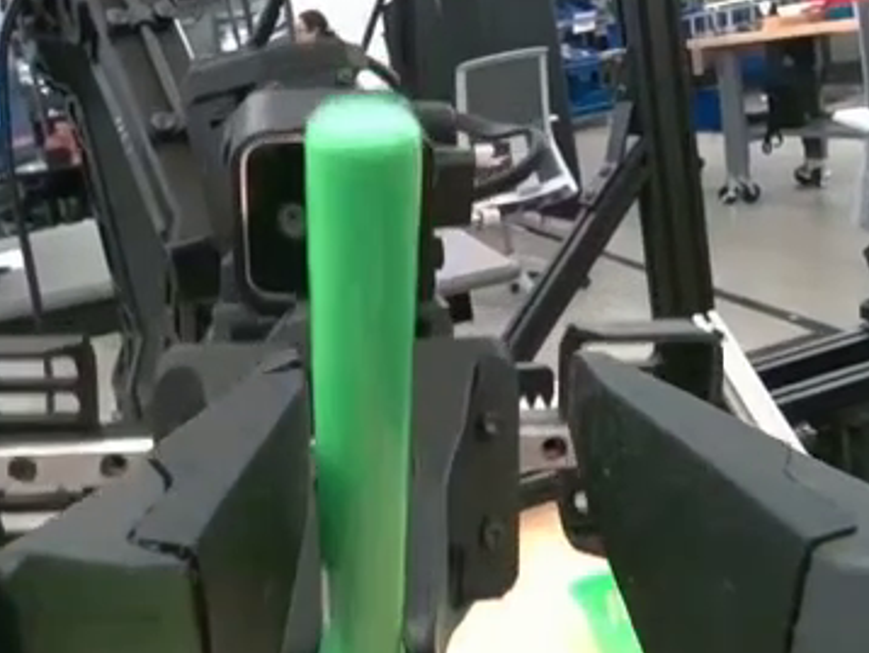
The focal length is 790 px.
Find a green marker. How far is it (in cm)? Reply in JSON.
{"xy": [362, 134], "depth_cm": 7.8}
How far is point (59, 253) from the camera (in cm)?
101.0
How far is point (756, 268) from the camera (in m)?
3.231
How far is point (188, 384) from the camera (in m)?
0.168
